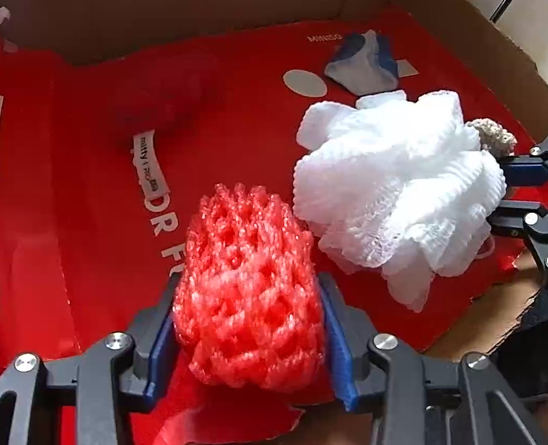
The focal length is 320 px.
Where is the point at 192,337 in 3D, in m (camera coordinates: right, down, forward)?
(-0.022, 0.032, 0.082)

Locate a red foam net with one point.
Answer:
[251,244]

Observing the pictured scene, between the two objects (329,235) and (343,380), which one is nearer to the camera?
(343,380)

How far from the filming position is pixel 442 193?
0.329ft

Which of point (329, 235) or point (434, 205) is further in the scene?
point (329, 235)

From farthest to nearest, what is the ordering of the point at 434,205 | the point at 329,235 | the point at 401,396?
the point at 329,235
the point at 434,205
the point at 401,396

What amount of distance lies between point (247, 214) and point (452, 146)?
80 mm

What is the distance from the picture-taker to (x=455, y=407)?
6.4 cm

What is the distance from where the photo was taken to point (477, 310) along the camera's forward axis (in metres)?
0.14

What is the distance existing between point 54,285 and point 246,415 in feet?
0.30

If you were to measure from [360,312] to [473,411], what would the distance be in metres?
0.05

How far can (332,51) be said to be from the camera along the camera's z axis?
0.776 feet

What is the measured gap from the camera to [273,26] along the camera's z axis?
237 millimetres

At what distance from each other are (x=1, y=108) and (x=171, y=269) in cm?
13.0

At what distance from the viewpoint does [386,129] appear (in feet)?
0.36

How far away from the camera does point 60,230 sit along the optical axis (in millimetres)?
123

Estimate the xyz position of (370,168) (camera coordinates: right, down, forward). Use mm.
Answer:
(33, -18, 106)

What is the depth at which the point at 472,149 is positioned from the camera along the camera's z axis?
113mm
